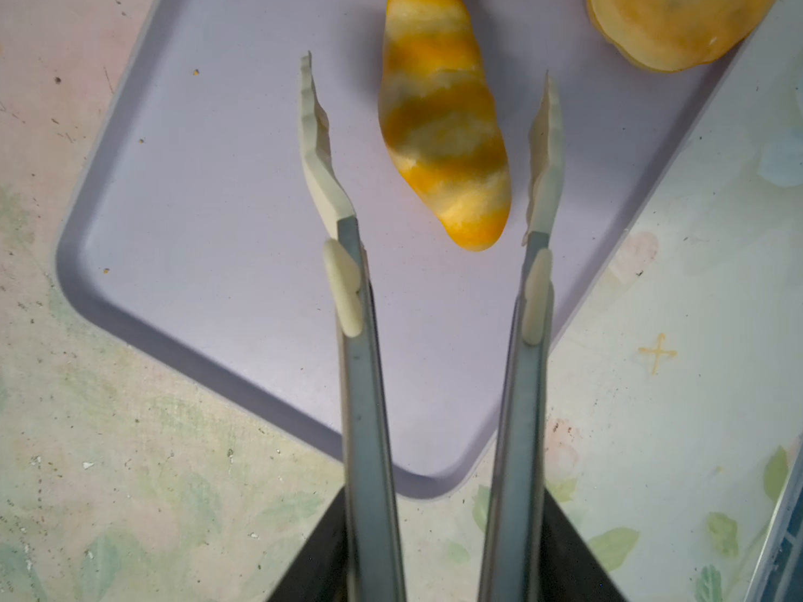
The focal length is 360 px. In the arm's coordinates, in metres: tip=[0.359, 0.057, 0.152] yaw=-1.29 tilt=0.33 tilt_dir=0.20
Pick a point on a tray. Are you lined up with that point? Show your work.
Tray: at (188, 263)
Spot straight below the gripper: (426, 347)
Gap right in the picture ≈ -0.140 m
Gap up in the picture ≈ 0.050 m
Picture right, in the arm's axes = (cos(yaw), sin(yaw)) = (cos(-1.29), sin(-1.29)) = (0.277, -0.961)
Picture up, in the arm's axes = (-sin(yaw), cos(yaw)) = (0.961, 0.277)
Move = gap right · picture right + gap up · picture up = -0.140 · (0.277, -0.961) + 0.050 · (0.961, 0.277) = (0.009, 0.148) m
New position = tip + move = (0.359, 0.057) + (0.009, 0.148) = (0.368, 0.205) m
Distance to move = √(0.009² + 0.148²) = 0.148 m
Lined up (within 0.02 m)? 0.148 ≥ 0.02, so no
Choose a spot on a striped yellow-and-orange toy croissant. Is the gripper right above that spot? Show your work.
Striped yellow-and-orange toy croissant: at (436, 108)
Spot straight below the gripper: (426, 347)
Gap right in the picture ≈ 0.005 m
Gap up in the picture ≈ 0.117 m
Picture right, in the arm's axes = (cos(yaw), sin(yaw)) = (cos(-1.29), sin(-1.29)) = (0.277, -0.961)
Picture up, in the arm's axes = (-sin(yaw), cos(yaw)) = (0.961, 0.277)
Move = gap right · picture right + gap up · picture up = 0.005 · (0.277, -0.961) + 0.117 · (0.961, 0.277) = (0.114, 0.028) m
New position = tip + move = (0.359, 0.057) + (0.114, 0.028) = (0.473, 0.085) m
Distance to move = √(0.114² + 0.028²) = 0.117 m
Lined up (within 0.02 m)? 0.117 ≥ 0.02, so no
